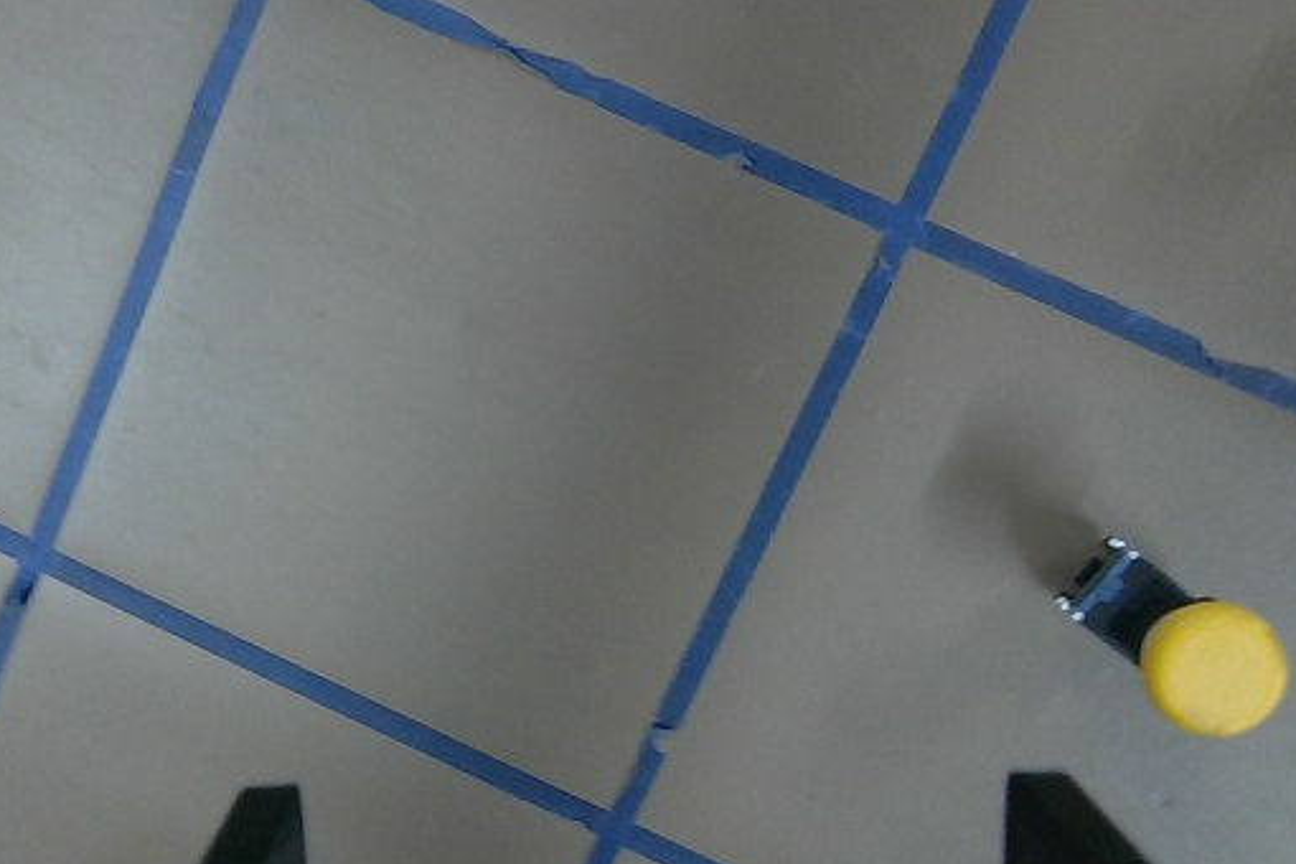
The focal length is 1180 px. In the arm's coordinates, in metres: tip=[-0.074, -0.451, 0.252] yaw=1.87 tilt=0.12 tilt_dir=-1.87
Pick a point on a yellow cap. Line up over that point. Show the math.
Yellow cap: pixel (1210, 656)
Where the gripper would land: (671, 520)
Error right in the picture ≈ 0.150 m
Error up in the picture ≈ -0.027 m
Picture right, in the arm's axes = (cos(yaw), sin(yaw)) = (cos(1.87), sin(1.87)) = (-0.295, 0.956)
Picture up, in the arm's axes = (-sin(yaw), cos(yaw)) = (-0.956, -0.295)
Move = error right × picture right + error up × picture up = 0.150 × (-0.295, 0.956) + (-0.027) × (-0.956, -0.295) = (-0.018, 0.151) m
New position = tip + move = (-0.074, -0.451) + (-0.018, 0.151) = (-0.092, -0.300) m
Distance to move = √((-0.018)² + 0.151²) = 0.152 m
Lined up before moving (within 0.02 m)? 0.152 ≥ 0.02, so no
